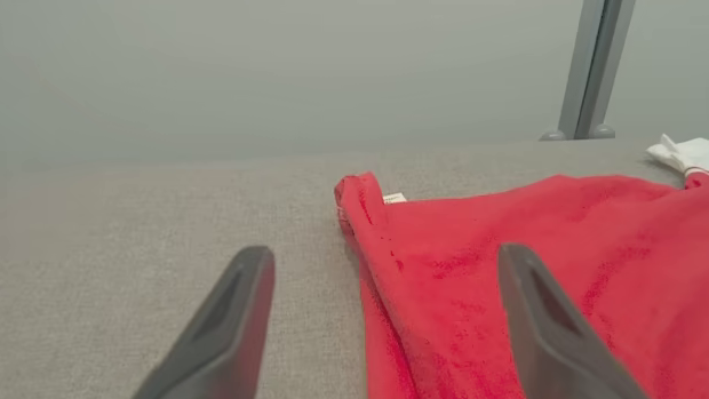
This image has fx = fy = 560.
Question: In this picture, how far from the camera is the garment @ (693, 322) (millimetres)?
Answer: roughly 243 mm

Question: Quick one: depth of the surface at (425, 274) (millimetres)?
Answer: roughly 269 mm

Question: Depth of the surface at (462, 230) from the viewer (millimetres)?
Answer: roughly 294 mm

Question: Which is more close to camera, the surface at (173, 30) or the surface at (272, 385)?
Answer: the surface at (272, 385)

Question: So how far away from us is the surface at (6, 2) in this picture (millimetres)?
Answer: roughly 576 mm

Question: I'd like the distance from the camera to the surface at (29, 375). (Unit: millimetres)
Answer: roughly 249 mm

